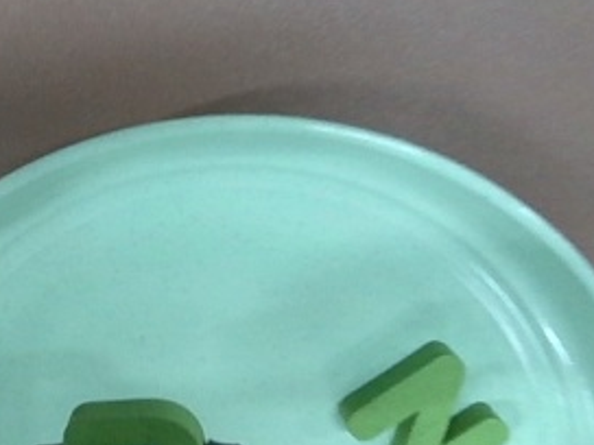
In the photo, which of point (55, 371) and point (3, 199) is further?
point (55, 371)

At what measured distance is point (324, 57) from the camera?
19.2 cm

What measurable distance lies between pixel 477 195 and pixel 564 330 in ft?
0.147

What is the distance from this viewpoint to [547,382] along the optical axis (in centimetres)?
21.1

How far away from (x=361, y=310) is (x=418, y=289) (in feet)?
0.047

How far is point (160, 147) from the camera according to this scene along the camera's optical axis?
0.175 meters

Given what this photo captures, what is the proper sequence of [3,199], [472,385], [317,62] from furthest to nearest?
[472,385]
[317,62]
[3,199]

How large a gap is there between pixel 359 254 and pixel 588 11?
0.075 meters

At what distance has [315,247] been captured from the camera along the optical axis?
19.9 cm

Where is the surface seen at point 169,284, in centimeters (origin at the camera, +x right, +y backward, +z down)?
(-3.1, -19.9, 1.5)

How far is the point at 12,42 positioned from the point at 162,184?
0.047 metres

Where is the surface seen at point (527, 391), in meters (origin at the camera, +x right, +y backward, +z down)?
(0.054, -0.213, 0.040)

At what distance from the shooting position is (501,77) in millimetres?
198

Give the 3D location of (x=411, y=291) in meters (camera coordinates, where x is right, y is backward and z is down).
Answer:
(0.026, -0.204, 0.016)

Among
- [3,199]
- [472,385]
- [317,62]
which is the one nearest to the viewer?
[3,199]

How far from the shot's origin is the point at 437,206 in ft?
0.622

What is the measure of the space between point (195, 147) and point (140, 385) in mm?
65

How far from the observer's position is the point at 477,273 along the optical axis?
201 millimetres

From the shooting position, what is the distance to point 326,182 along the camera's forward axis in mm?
191

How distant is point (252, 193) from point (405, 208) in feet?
0.112

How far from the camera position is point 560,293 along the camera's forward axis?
19.2 centimetres

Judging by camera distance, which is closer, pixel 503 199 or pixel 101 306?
pixel 503 199

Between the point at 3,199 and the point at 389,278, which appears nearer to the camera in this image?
the point at 3,199
